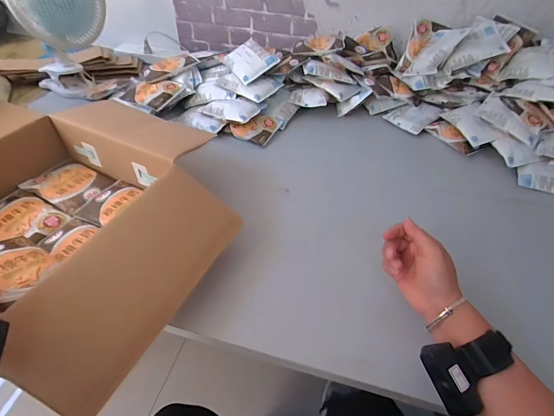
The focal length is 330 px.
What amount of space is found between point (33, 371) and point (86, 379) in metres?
0.047

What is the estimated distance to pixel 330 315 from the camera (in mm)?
502

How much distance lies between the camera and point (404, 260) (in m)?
0.445

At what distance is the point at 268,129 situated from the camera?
0.745 meters

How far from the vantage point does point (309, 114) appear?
838mm

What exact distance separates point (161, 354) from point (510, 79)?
1.392m

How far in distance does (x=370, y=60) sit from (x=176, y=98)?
0.483m

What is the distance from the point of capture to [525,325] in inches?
21.44

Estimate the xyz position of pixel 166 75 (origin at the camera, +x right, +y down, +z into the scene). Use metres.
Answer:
(-0.253, -0.305, 0.771)

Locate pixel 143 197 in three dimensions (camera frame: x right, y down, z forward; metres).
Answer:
(-0.179, -0.014, 0.451)

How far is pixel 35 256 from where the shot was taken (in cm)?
42.9

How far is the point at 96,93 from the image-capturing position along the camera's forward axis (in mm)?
789

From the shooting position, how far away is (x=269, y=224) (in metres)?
0.584

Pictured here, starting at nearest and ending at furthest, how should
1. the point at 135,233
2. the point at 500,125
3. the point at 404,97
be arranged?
the point at 135,233 < the point at 500,125 < the point at 404,97

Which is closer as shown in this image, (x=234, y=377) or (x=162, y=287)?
(x=162, y=287)

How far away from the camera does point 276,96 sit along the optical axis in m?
0.804

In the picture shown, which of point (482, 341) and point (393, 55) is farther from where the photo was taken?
point (393, 55)

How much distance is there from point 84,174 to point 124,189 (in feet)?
0.302

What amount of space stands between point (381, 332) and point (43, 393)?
38.5cm

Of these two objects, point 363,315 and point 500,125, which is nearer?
point 363,315

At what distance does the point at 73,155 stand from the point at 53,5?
404 mm

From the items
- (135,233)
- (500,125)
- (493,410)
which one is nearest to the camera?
(493,410)

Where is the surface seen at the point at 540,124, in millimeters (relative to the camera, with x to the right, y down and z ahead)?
(507, -161, 636)
